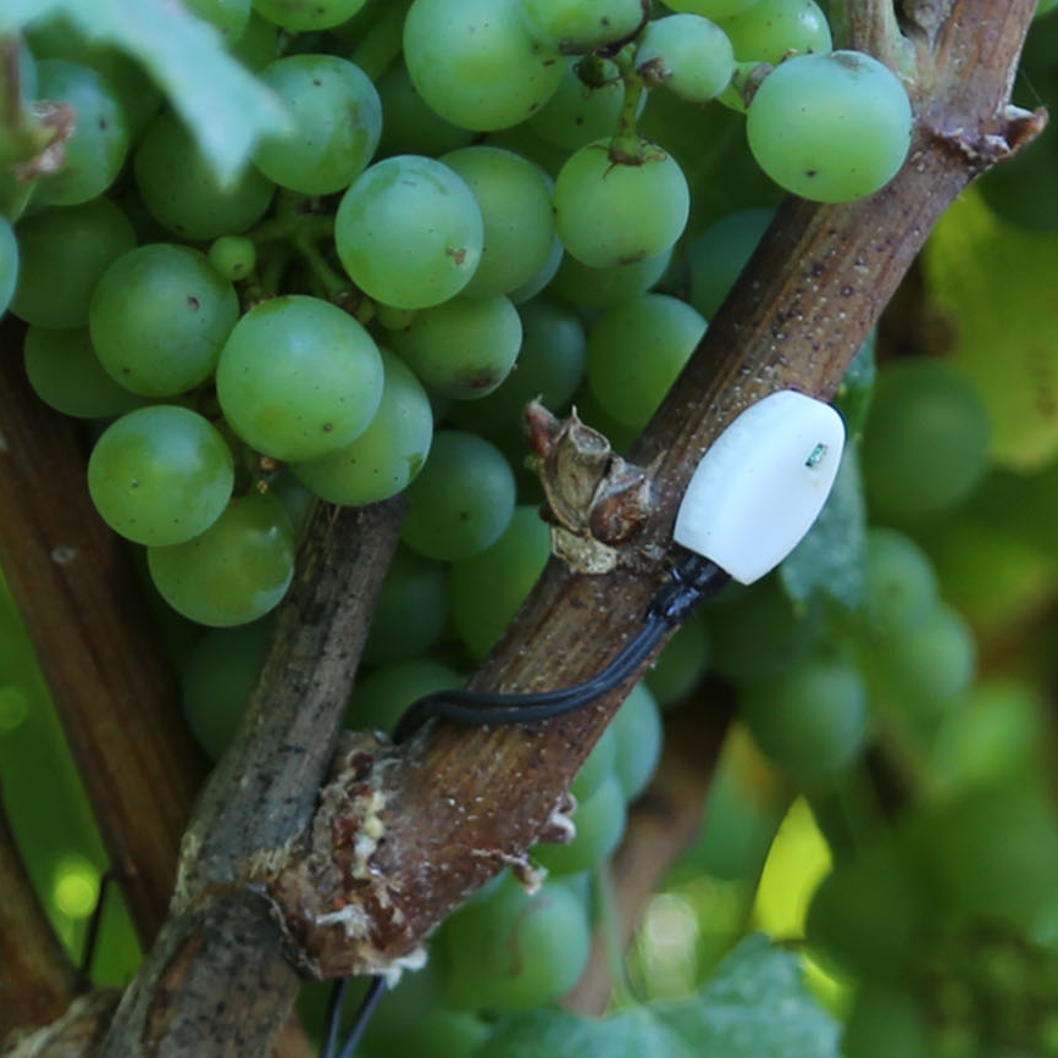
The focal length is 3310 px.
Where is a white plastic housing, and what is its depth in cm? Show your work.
Position in the image: (763, 485)
Edges: (709, 557), (821, 400)
Apparent size = √((821 − 709)² + (557 − 400)²) = 193 px
Real size ≈ 1.7 cm
Depth = focal length × real size ÷ apparent size = 3310 × 1.7 ÷ 193 = 29.2 cm
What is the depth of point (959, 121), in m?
0.31
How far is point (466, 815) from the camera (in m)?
0.31
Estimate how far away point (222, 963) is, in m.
0.32
